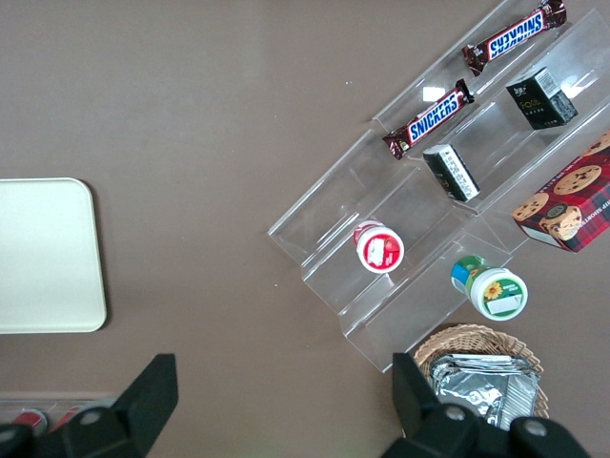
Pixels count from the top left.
A string stretched from the spot at [398, 122] to the spot at [122, 297] would measure 521 millimetres.
Of the spot at [122, 297] and the spot at [410, 426], nearest the camera position is the spot at [410, 426].
Between the spot at [410, 426] and the spot at [157, 255], the distance is 568 millimetres.
By my estimate, the spot at [193, 135] is 576 millimetres from the camera.
